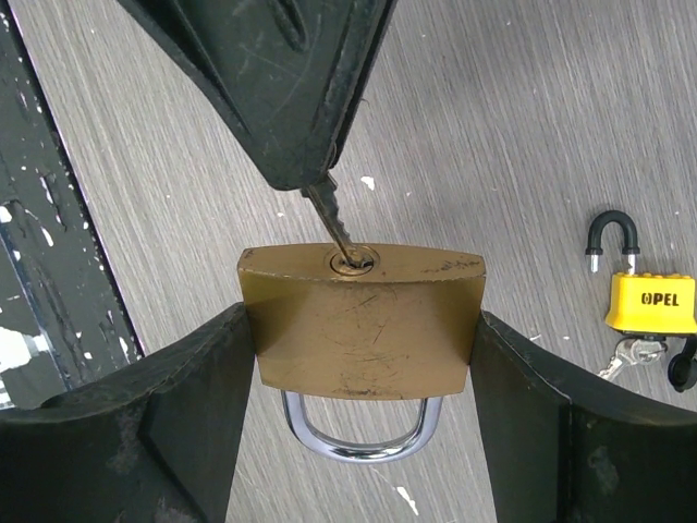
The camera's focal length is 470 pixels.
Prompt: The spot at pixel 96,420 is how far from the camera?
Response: about 6.3cm

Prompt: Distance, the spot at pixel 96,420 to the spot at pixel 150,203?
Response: about 29.2cm

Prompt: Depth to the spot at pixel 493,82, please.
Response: about 29.5cm

